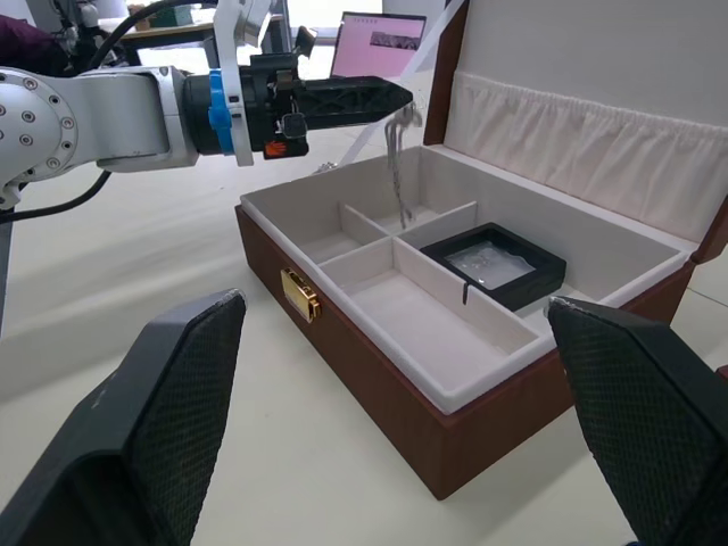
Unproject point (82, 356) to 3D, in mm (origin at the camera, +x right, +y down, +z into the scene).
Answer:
(-171, 51, 270)

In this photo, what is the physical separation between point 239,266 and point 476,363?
0.196 m

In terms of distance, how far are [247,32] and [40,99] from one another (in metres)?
0.118

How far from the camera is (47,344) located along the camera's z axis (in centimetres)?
28.2

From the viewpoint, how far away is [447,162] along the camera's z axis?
0.351 meters

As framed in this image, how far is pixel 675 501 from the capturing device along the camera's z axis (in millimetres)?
64

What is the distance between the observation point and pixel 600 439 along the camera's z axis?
0.272ft

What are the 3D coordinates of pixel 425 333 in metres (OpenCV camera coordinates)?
(0.037, 0.035, 0.258)

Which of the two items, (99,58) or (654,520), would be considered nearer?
(654,520)

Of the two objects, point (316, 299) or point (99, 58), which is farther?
point (99, 58)

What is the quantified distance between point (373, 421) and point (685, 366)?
168 mm

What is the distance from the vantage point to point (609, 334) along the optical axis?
0.258ft

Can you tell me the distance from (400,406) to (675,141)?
0.208 m

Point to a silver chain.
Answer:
[397, 159]

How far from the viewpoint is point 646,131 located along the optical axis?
0.818 ft

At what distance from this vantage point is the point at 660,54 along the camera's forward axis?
0.238 metres

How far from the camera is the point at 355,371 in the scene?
213 millimetres
